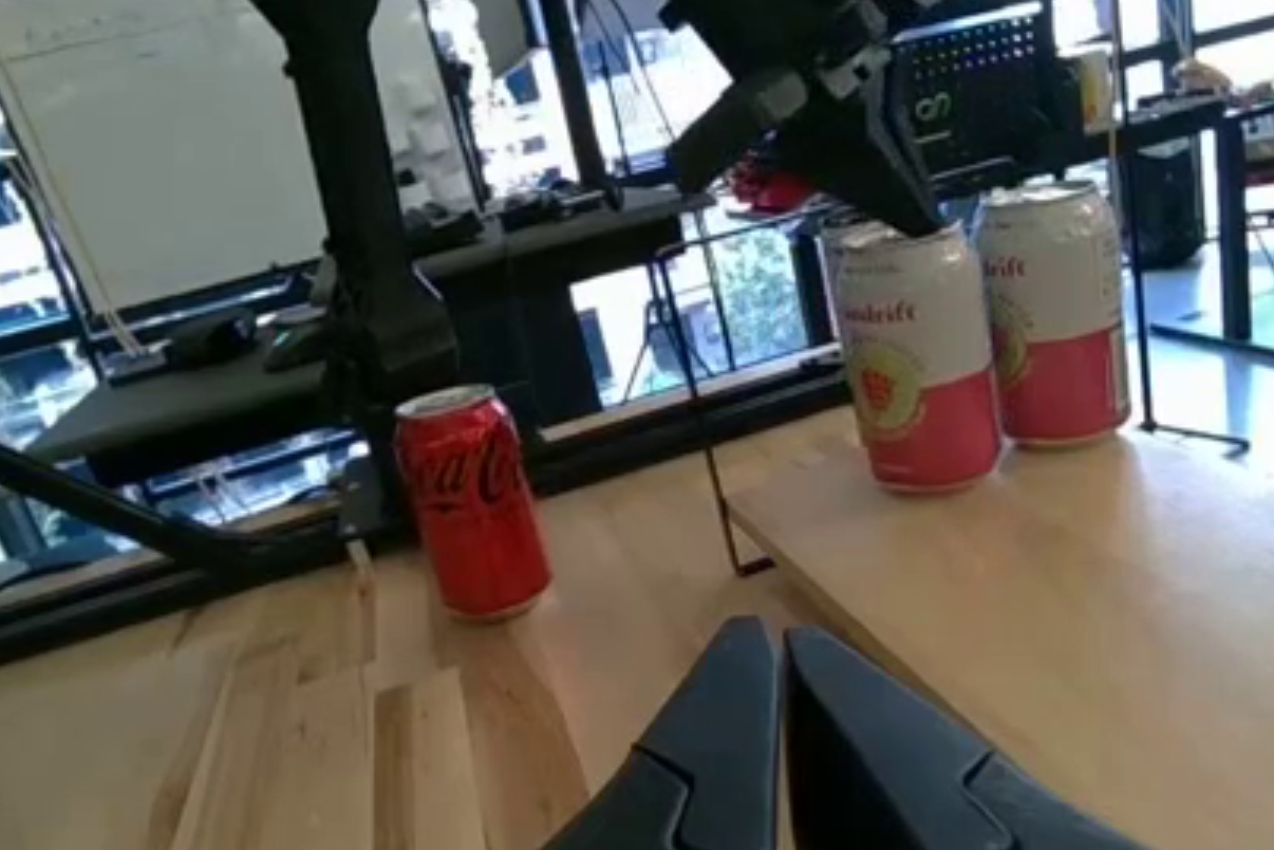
To blur out the pink can located at (x=1050, y=226) for privacy, which half of the image should I blur, left or right?
right
To slide the pink can located at (x=1050, y=226) toward the red can located at (x=461, y=439), which way should I push it, right or left, from the camera's view?
left
Calling sorted(objects, key=lambda o: o.y) on pixel coordinates with y pointing down, which is first, the red can located at (x=461, y=439) or the pink can located at (x=1050, y=226)?
the pink can
